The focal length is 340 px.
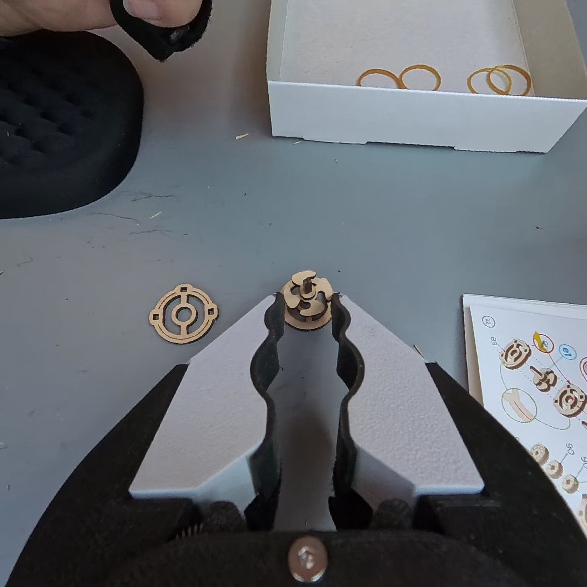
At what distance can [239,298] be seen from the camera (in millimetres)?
171

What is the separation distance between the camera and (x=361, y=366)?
0.299 ft

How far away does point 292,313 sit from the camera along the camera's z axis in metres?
0.16

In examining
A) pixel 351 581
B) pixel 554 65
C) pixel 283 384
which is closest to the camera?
pixel 351 581

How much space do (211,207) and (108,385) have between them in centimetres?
10.5

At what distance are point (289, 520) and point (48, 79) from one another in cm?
26.2

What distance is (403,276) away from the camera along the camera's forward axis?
173 mm

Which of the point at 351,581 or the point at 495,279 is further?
the point at 495,279

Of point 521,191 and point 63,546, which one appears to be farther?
point 521,191

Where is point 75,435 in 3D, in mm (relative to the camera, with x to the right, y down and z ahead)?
(-94, 63, 146)

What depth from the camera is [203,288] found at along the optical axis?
0.17 m

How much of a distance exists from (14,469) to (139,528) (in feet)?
0.42

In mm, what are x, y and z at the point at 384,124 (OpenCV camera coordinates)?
(52, -93, 197)

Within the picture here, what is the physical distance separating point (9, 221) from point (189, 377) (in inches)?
6.74

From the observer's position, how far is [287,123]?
0.20m

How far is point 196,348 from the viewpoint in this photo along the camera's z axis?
16.0 centimetres

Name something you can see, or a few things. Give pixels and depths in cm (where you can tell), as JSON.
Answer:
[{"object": "white cardboard tray", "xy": [424, 121], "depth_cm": 19.3}, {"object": "round wooden ring disc", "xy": [305, 318]}, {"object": "grey bench", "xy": [346, 221], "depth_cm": 18.8}]

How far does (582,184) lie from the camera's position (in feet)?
0.64
